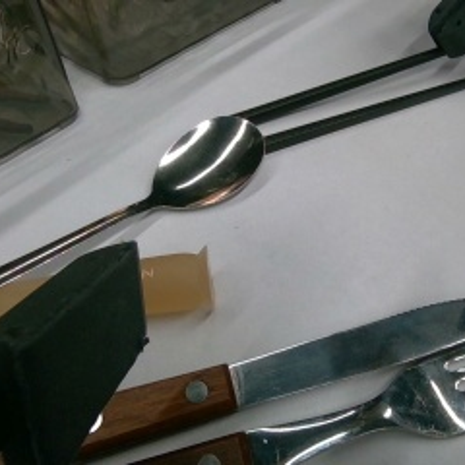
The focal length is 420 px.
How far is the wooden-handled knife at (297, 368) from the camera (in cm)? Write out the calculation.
Physical size ~ 1.2 cm
Opposite edges: (291, 347), (303, 388)
Size in pixels = sqrt((303 - 291)**2 + (388 - 347)**2) = 43 px
Depth = focal length * physical size / size in pixels = 420 * 1.2 / 43 = 11.7 cm
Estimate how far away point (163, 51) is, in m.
0.22
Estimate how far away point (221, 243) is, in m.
0.16
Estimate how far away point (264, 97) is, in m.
0.21
